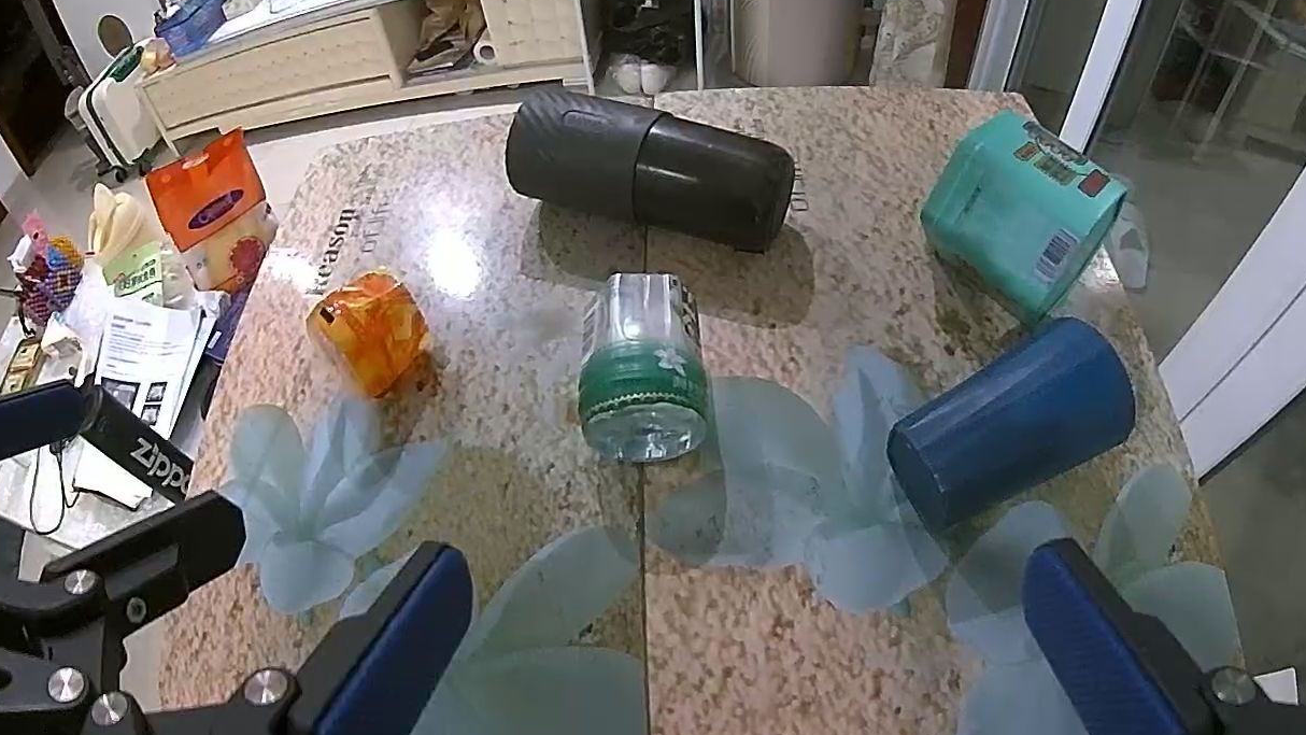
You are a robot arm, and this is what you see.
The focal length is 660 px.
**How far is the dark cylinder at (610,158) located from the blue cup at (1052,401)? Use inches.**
11.0 in

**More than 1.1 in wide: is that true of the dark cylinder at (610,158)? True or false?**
True

